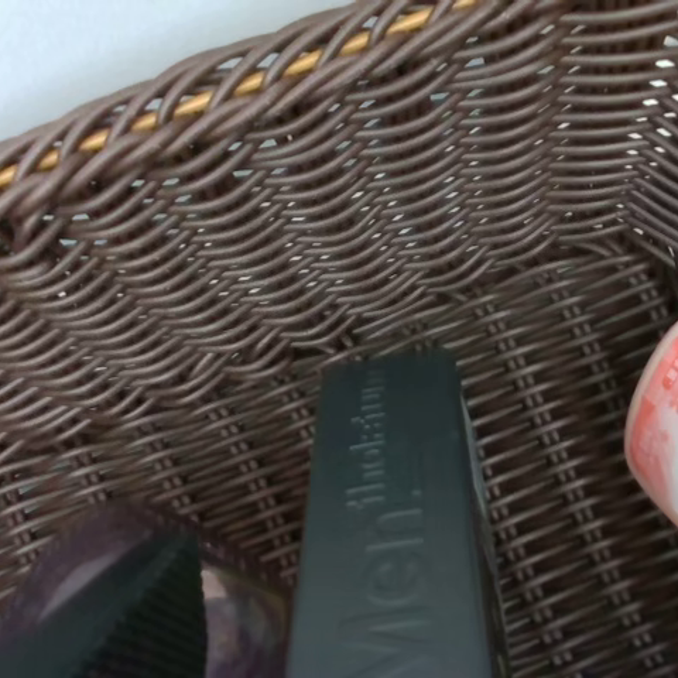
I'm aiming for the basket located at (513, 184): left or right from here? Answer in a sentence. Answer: To grasp the basket located at (513, 184), the jaws have to slide right.
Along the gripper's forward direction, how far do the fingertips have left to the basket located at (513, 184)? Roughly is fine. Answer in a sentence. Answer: For the fingertips to be even with the basket located at (513, 184), the arm must advance 0.12 m.
